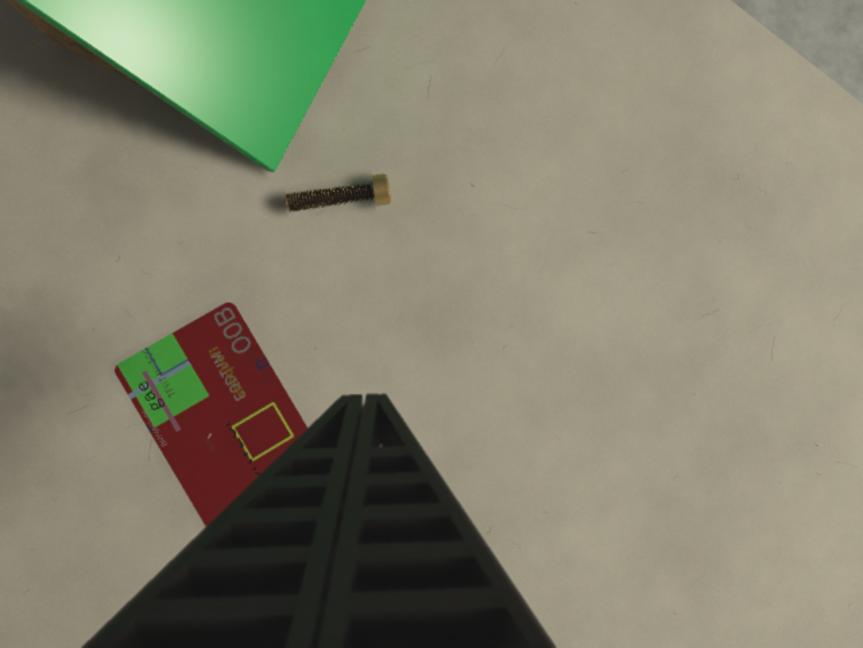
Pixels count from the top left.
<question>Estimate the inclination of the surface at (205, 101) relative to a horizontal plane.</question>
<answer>42°.</answer>
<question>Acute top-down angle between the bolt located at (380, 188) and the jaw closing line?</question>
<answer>8°.</answer>
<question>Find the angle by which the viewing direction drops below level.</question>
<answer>85°.</answer>
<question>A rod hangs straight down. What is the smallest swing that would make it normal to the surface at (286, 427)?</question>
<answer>0°.</answer>
